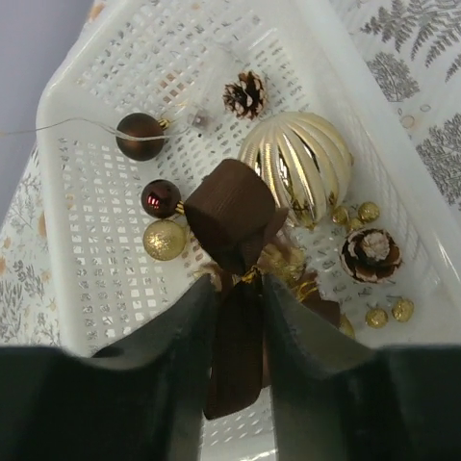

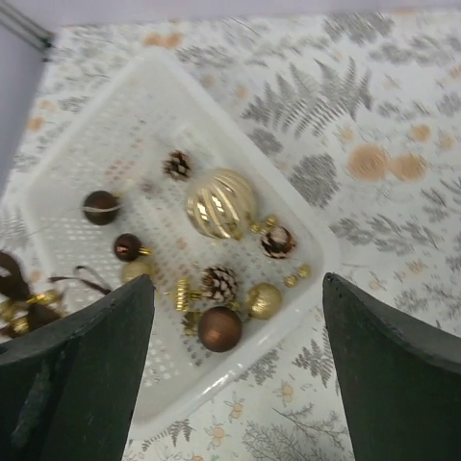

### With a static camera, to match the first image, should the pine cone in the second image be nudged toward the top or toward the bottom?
toward the top

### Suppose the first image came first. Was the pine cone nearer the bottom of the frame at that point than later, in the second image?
no

